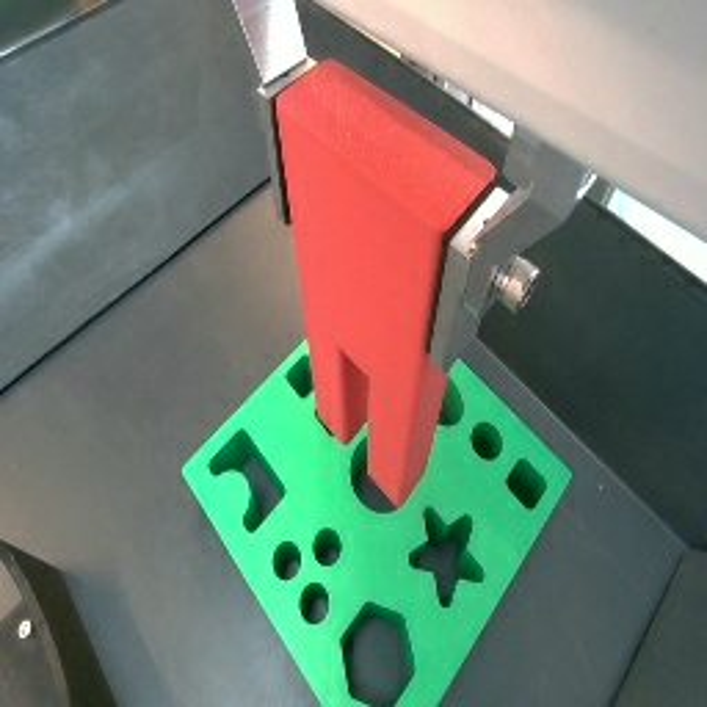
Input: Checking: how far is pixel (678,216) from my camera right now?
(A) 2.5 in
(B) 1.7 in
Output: (A) 2.5 in
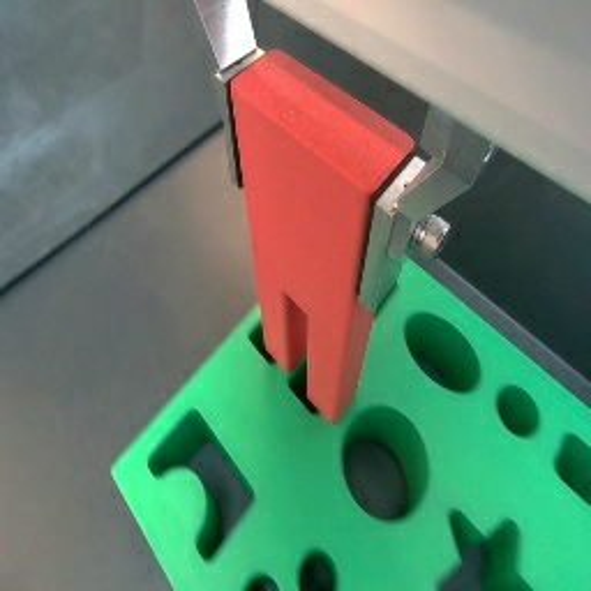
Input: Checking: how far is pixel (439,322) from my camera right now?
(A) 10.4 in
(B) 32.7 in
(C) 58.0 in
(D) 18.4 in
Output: (A) 10.4 in
